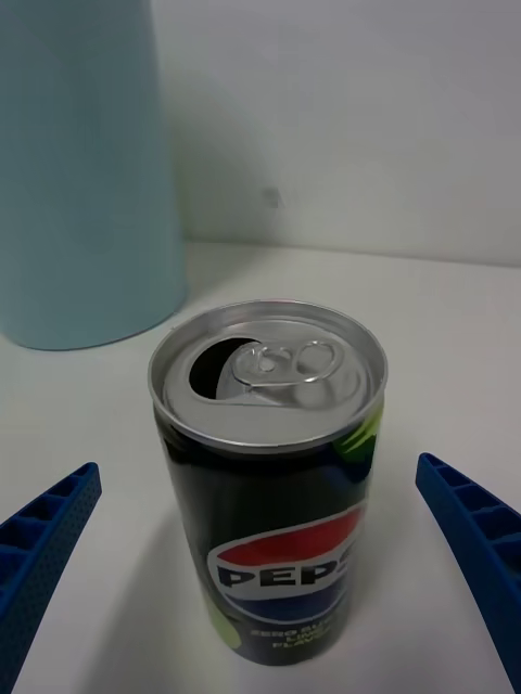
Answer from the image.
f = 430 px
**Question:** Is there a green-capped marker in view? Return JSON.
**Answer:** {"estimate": false}

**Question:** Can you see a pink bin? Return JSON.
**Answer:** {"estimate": false}

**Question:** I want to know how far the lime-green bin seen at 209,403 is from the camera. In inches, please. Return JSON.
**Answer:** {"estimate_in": null}

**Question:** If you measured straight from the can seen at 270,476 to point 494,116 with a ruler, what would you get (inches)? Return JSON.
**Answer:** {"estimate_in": 13.7}

